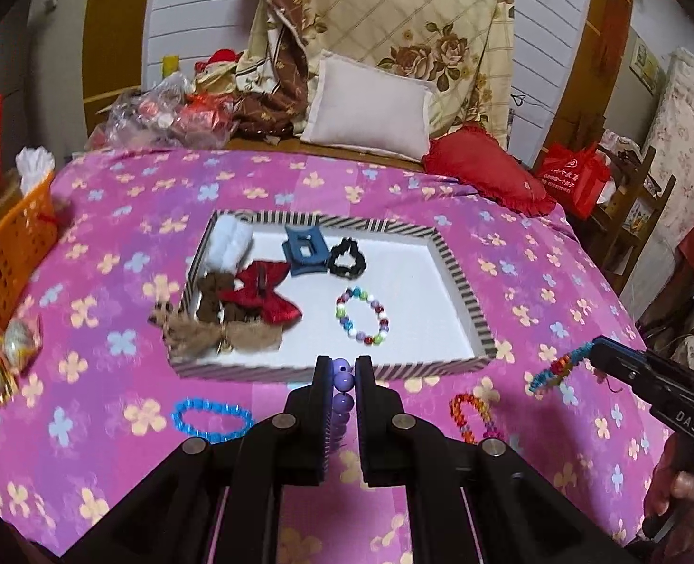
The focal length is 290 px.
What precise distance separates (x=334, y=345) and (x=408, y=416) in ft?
0.724

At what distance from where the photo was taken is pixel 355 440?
0.753 feet

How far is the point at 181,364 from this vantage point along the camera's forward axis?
0.215 m

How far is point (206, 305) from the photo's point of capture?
0.883 ft

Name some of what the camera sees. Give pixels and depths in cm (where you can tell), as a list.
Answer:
- red bow (263, 294): 28.6 cm
- blue bead bracelet (211, 420)
- multicoloured bead bracelet (362, 315)
- purple bead bracelet (341, 401)
- striped tray (464, 294): 35.4 cm
- orange basket (9, 251)

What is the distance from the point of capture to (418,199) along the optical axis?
55.1 cm

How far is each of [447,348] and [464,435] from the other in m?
0.106

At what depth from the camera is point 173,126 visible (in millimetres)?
642

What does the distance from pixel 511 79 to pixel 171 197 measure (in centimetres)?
110.4

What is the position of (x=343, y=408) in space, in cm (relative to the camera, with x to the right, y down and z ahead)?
(-0.1, 5.3, 11.5)

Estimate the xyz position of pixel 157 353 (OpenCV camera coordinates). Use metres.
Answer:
(-0.193, 0.072, 0.246)

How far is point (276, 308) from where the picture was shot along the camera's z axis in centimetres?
27.9

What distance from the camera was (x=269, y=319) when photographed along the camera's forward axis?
27.1cm

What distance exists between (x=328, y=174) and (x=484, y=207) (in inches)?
15.09

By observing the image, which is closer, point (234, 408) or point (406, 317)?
point (234, 408)

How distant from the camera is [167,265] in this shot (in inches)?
12.91

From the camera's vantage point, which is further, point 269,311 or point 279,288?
point 279,288

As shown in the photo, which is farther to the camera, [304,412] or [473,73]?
[473,73]
